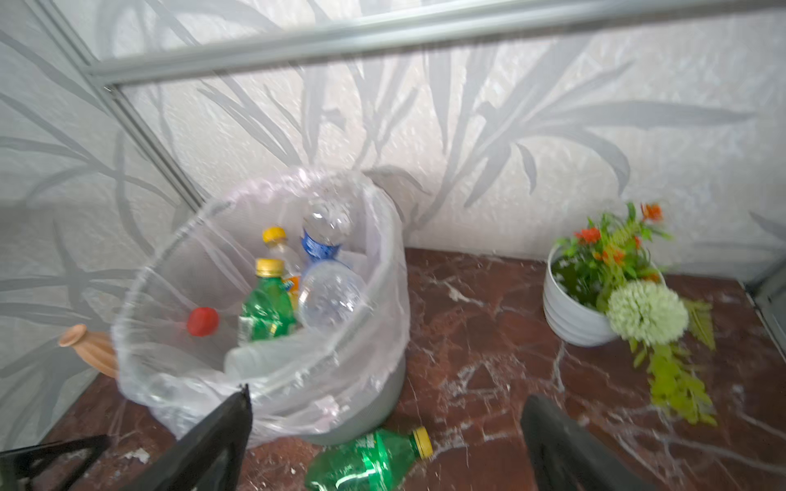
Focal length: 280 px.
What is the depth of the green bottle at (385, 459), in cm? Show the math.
Real span ≈ 14.7 cm
Edges: (311, 463), (428, 457)
Span in pixels = √((428 - 311)² + (463 - 457)²) = 117 px
Distance = focal length · real span / span in pixels = 280 · 14.7 / 117 = 35.2 cm
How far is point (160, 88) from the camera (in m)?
0.55
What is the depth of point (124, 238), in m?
0.65
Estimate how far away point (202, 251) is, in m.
0.33
